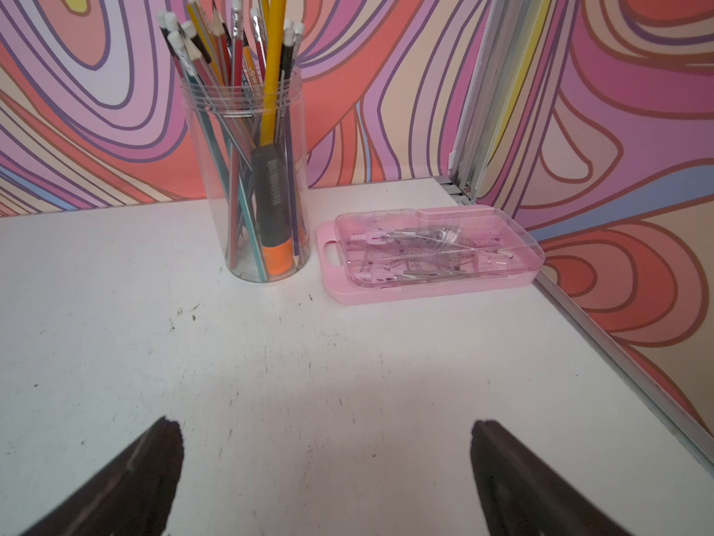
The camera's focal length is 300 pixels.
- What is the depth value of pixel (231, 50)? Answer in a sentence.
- The z-distance from the camera to pixel (231, 50) is 19.2 cm.
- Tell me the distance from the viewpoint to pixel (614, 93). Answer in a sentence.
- Along the camera's viewing axis, pixel (614, 93) is 28.4 cm out.
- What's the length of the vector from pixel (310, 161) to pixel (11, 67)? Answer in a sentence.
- The vector from pixel (310, 161) to pixel (11, 67) has a length of 32.7 cm.
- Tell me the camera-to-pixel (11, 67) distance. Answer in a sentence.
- The camera sees pixel (11, 67) at a depth of 28.5 cm.
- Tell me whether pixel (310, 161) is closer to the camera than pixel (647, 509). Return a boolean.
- False
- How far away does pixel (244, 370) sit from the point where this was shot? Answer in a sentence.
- From the viewpoint of this photo, pixel (244, 370) is 20.6 cm away.
